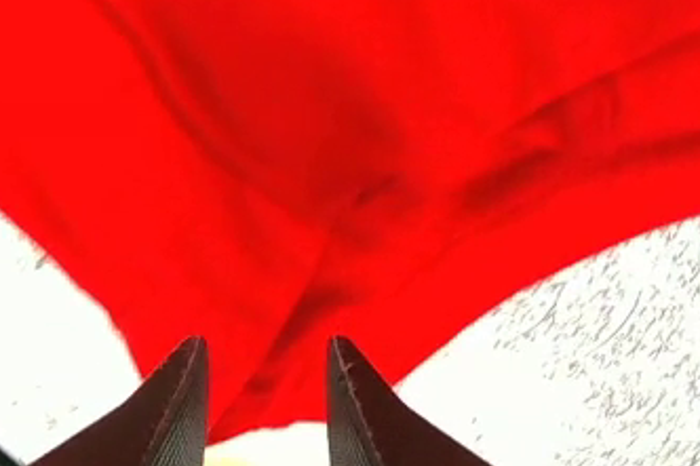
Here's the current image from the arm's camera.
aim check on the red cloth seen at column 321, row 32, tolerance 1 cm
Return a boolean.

false

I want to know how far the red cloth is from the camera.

about 16.8 cm

